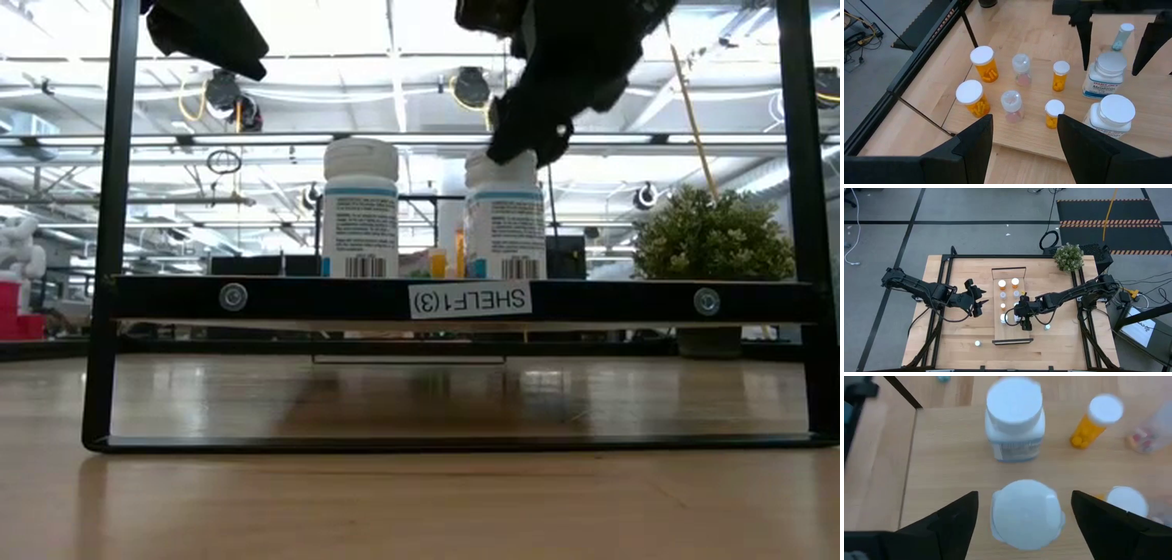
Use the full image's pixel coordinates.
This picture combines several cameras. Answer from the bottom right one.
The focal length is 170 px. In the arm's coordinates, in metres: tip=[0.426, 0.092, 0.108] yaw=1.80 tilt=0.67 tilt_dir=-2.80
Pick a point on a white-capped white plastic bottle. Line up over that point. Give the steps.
White-capped white plastic bottle: at (1024, 514)
Spot straight below the gripper: (1024, 497)
Offset right in the picture ~ -0.001 m
Offset up in the picture ~ -0.011 m
Picture right, in the arm's axes = (cos(yaw), sin(yaw)) = (cos(1.80), sin(1.80)) = (-0.227, 0.974)
Picture up, in the arm's axes = (-sin(yaw), cos(yaw)) = (-0.974, -0.227)
Move = offset right * picture right + offset up * picture up = -0.001 * (-0.227, 0.974) + (-0.011) * (-0.974, -0.227) = (0.011, 0.002) m
Goal = tip + move = (0.426, 0.092) + (0.011, 0.002) = (0.437, 0.094) m
Distance to move = sqrt(0.011**2 + 0.002**2) = 0.011 m
Already lined up (within 0.02 m)? 0.011 < 0.02, so yes
